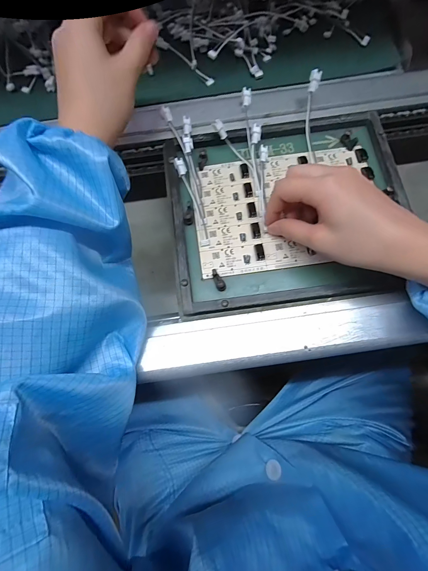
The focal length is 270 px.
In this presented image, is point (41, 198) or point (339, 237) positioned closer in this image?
point (41, 198)

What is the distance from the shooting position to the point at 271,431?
0.415 meters

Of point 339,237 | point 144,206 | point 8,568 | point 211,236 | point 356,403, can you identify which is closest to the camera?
point 8,568

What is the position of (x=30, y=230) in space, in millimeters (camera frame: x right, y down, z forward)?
(-130, -39, 192)

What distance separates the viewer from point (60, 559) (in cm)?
14.5

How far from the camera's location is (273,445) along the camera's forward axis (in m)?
0.332

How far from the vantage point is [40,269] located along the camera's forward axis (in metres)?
0.190

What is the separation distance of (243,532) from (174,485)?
0.760 ft

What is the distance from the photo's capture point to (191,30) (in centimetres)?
33.0

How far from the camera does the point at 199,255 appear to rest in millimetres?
281

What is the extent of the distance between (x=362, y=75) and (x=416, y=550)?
0.457 metres

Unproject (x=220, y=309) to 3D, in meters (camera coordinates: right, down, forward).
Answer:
(0.006, 0.022, 0.256)

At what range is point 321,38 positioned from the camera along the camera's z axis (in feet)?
1.105

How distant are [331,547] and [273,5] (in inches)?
22.45

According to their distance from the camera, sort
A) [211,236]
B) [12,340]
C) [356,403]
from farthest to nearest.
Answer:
1. [356,403]
2. [211,236]
3. [12,340]

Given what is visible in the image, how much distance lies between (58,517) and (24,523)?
0.018 metres

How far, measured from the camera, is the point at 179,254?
0.270 metres

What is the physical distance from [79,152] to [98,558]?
26.9 centimetres

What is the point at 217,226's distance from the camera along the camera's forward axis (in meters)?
0.287

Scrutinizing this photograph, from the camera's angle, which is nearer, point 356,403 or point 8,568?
point 8,568

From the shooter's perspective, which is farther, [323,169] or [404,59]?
[404,59]

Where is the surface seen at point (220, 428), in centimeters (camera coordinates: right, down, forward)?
(1.1, 22.8, 43.5)

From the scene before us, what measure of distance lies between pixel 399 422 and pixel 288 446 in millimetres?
249
